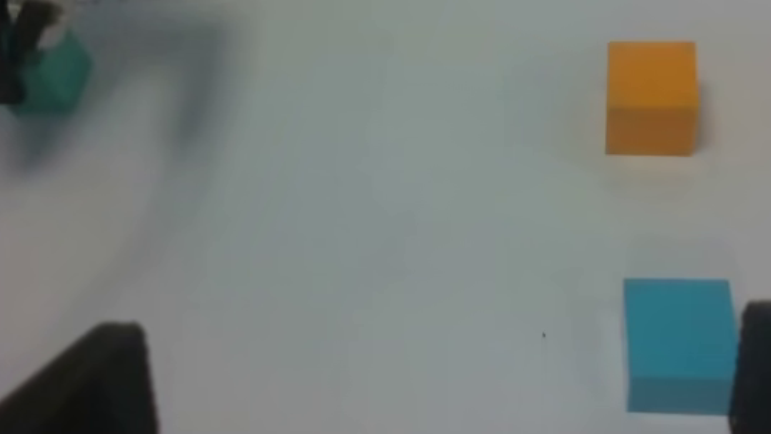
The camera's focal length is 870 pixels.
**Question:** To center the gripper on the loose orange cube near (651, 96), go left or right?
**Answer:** right

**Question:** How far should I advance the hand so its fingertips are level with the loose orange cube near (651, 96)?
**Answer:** about 251 mm

